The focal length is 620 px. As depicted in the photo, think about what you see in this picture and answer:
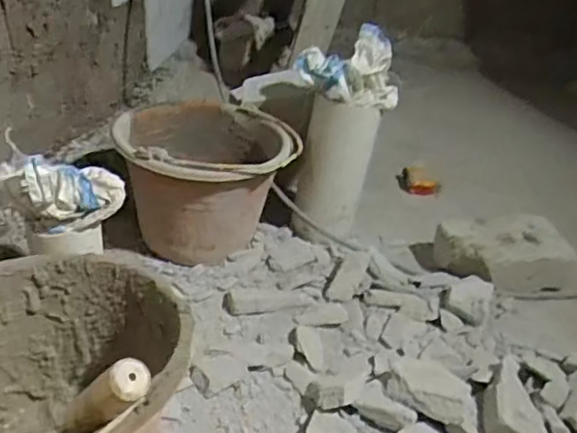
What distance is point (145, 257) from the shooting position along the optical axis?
3.438ft

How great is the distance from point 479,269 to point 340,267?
22.3 centimetres

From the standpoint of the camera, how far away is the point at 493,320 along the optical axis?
95.3cm

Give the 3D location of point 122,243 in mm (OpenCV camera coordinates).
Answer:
(-287, 46, 1068)

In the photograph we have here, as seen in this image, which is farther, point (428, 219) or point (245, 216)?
point (428, 219)

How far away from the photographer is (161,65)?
172.6cm

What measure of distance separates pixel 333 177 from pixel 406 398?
0.415 m

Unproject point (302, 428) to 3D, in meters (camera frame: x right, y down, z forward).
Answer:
(0.017, 0.251, 0.731)

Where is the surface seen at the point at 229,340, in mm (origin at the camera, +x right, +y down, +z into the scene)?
(-83, 174, 867)

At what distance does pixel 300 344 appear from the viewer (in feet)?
2.841

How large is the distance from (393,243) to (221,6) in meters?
1.506

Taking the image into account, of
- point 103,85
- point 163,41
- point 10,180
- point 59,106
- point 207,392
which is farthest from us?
point 163,41

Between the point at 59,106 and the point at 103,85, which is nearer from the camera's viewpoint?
the point at 59,106

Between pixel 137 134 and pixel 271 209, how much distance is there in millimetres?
272

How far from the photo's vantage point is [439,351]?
0.853m

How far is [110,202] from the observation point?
754 mm

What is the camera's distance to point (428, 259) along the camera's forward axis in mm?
1118

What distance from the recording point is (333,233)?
1.074 metres

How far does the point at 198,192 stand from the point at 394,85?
364 mm

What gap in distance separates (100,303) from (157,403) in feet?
0.728

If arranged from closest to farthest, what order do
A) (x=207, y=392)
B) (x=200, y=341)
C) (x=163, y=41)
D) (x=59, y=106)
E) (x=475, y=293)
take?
(x=207, y=392) < (x=200, y=341) < (x=475, y=293) < (x=59, y=106) < (x=163, y=41)

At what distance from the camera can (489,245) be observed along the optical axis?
3.341 feet

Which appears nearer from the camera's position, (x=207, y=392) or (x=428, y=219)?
(x=207, y=392)
